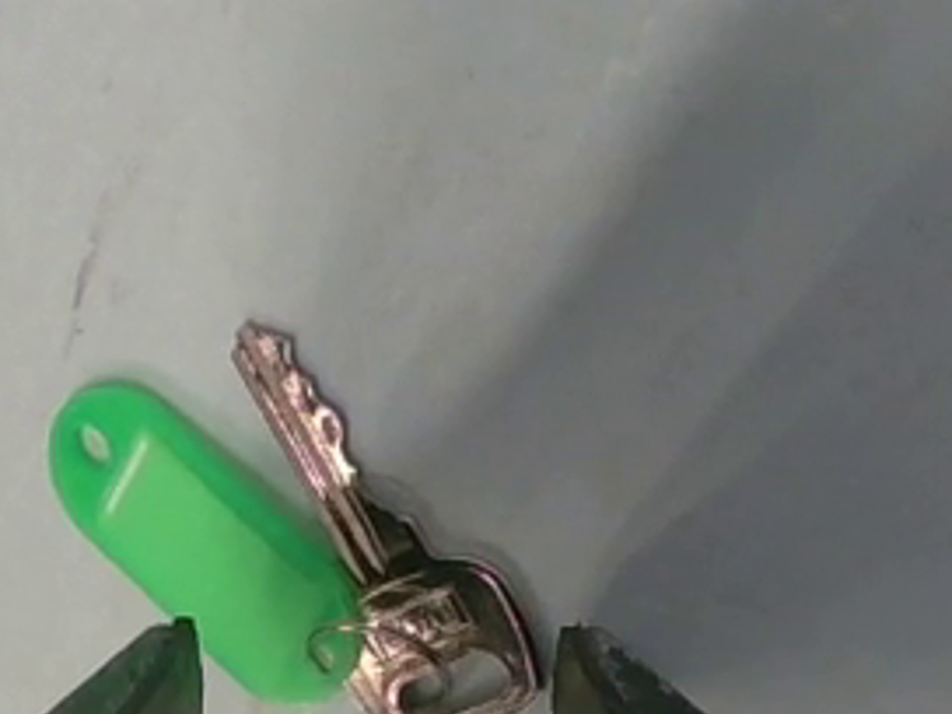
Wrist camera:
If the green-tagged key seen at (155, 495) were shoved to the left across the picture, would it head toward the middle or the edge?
the edge
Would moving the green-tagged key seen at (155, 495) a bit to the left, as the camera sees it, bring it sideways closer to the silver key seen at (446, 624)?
no
